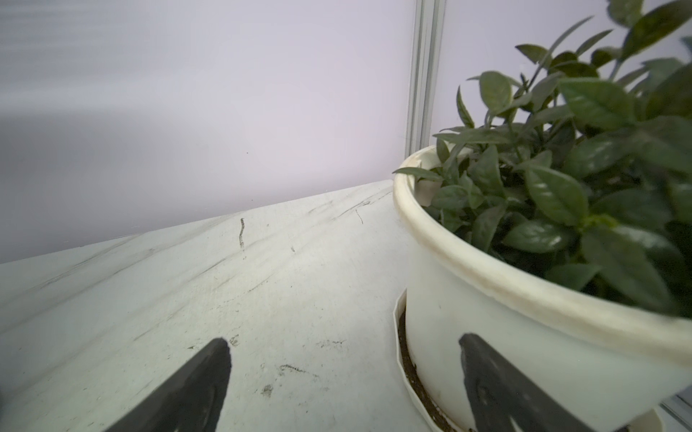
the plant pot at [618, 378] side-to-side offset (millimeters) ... right: 97
